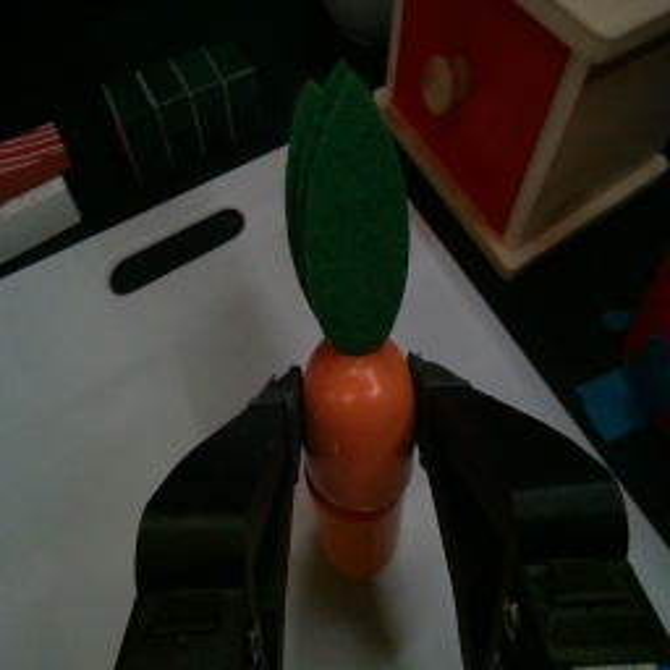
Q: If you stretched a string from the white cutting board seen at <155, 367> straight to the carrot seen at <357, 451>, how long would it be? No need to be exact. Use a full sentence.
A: The white cutting board seen at <155, 367> and the carrot seen at <357, 451> are 15cm apart.
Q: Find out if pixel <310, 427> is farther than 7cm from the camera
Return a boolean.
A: true
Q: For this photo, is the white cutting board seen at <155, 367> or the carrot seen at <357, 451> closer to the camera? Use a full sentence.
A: Between the white cutting board seen at <155, 367> and the carrot seen at <357, 451>, the lens is nearest to the carrot.
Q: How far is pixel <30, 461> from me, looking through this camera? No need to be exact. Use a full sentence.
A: Relative to the camera, pixel <30, 461> sits at a depth of 20cm.
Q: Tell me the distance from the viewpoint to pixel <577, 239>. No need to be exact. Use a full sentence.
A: From where the picture was taken, pixel <577, 239> is about 27cm away.
